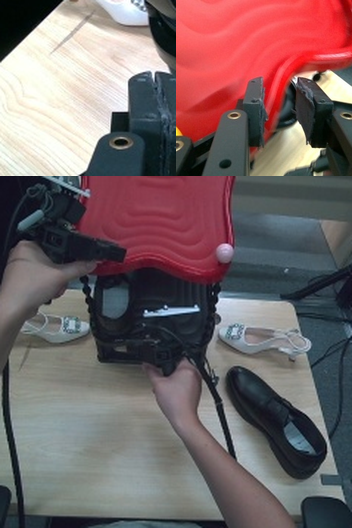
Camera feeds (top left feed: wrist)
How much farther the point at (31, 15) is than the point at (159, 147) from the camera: 51.1 cm.
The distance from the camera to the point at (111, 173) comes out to 6.2 cm.
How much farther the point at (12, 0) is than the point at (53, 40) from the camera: 18.0 cm.
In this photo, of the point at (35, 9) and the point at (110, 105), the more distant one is the point at (35, 9).
